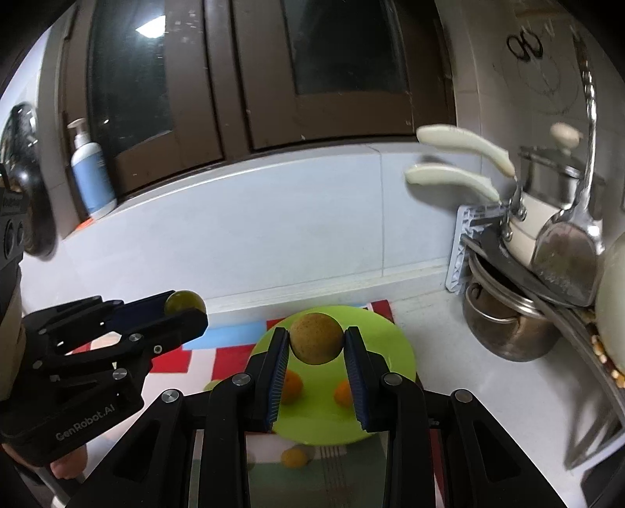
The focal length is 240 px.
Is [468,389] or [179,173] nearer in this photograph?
[468,389]

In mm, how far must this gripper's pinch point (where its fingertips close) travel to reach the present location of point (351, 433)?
165

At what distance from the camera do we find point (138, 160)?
0.294m

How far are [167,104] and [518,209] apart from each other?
0.527 metres

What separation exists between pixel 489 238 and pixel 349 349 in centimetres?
30.8

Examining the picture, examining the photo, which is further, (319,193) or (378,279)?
(378,279)

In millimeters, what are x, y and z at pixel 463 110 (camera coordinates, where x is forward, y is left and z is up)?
(289, -255, 273)

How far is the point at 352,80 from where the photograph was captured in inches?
11.13

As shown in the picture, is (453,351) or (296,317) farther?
(296,317)

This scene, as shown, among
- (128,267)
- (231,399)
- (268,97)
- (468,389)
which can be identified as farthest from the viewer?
(128,267)

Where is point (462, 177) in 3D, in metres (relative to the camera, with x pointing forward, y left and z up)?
(0.241, -0.180, 0.112)

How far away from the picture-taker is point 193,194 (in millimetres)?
282

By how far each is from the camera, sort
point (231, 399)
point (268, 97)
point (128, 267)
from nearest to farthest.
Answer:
point (231, 399), point (268, 97), point (128, 267)

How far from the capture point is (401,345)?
298 mm

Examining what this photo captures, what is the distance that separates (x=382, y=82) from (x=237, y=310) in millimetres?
439

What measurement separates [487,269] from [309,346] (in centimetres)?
27.5

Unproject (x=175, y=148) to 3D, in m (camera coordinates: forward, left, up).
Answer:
(0.299, 0.223, 0.190)

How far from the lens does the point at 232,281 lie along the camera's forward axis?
1.186ft

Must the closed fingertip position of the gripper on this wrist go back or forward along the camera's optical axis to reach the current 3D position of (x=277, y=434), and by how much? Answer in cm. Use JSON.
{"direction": "forward", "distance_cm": 10.1}

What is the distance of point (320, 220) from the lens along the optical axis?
328 millimetres

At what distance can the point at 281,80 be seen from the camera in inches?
10.61

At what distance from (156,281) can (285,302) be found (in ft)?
0.740

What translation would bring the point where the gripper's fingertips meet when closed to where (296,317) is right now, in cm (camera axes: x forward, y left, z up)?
(24.1, 3.2, -4.0)

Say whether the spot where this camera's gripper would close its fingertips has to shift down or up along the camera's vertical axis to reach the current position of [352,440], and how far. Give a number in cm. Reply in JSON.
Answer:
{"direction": "down", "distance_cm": 14.2}

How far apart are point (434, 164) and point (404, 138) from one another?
0.116m

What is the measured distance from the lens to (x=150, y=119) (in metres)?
0.268

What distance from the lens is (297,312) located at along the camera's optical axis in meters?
0.384
